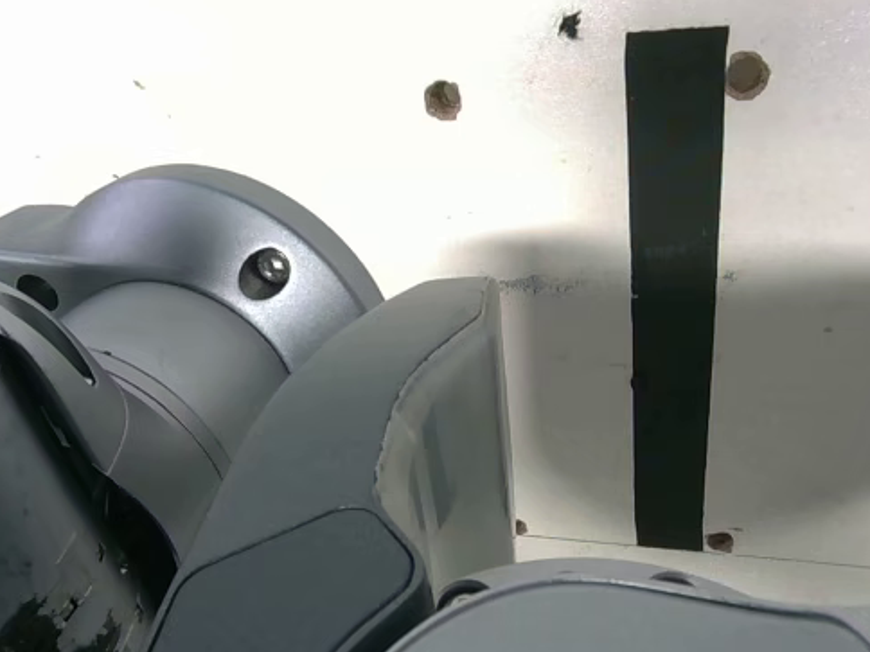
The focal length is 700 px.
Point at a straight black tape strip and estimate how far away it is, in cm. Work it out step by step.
Position in the image: (674, 286)
Edges: (632, 286), (716, 289)
Span in pixels = √((716 - 632)² + (289 - 286)²) = 84 px
Physical span ≈ 2.0 cm
Depth = focal length · physical span / span in pixels = 700 · 2.0 / 84 = 16.7 cm
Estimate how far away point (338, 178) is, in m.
0.174
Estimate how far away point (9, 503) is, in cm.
11.3
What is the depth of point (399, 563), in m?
0.068
